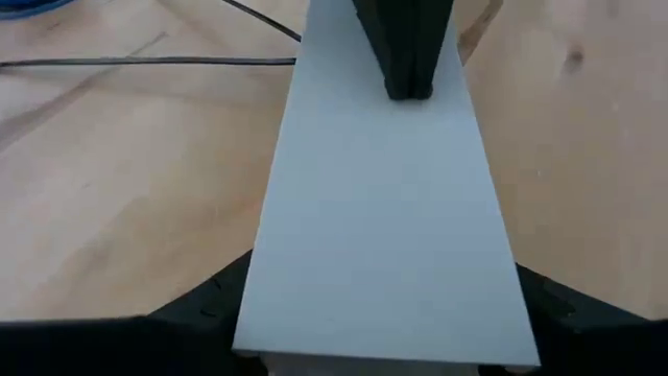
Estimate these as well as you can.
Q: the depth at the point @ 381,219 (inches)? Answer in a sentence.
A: It's 3.1 inches away.
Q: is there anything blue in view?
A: Yes, part of something blue shows in the top left corner.
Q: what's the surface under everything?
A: light-coloured wood
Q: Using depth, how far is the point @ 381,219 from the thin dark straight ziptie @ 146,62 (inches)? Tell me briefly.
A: Around 6.8 inches.
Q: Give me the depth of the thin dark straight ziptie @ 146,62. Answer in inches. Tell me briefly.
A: Around 7.2 inches.
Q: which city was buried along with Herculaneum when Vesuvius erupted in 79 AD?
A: Pompeii
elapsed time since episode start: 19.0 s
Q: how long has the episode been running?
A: 19.0 s
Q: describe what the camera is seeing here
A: A plain white or light grey box-like object sits between black gripper fingers, with a dark part touching its top face, over a wooden surface with thin dark strips at the upper left.
